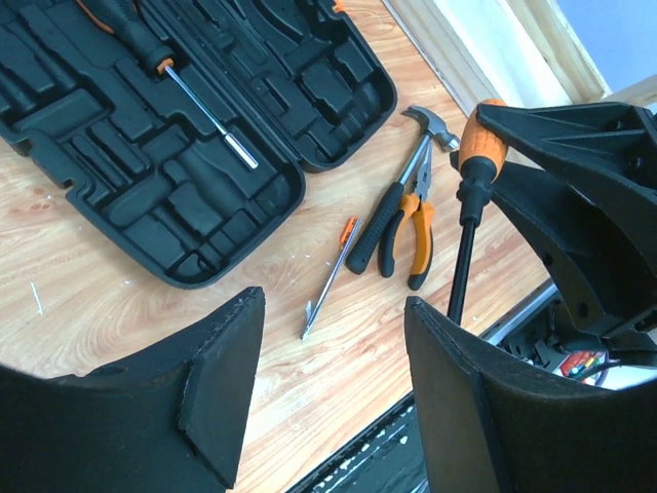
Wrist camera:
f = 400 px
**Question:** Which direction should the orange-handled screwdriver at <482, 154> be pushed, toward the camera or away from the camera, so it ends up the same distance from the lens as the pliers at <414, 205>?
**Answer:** away from the camera

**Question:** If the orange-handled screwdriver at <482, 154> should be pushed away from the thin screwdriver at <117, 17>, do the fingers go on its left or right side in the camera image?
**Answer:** left

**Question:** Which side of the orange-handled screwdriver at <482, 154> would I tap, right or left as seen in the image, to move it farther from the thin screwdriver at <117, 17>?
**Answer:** left

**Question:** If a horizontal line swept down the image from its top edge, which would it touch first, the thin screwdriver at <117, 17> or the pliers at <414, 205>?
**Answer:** the thin screwdriver

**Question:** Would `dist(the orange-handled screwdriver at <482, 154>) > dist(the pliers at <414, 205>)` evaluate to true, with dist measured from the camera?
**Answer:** no

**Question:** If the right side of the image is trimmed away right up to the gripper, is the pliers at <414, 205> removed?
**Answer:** yes

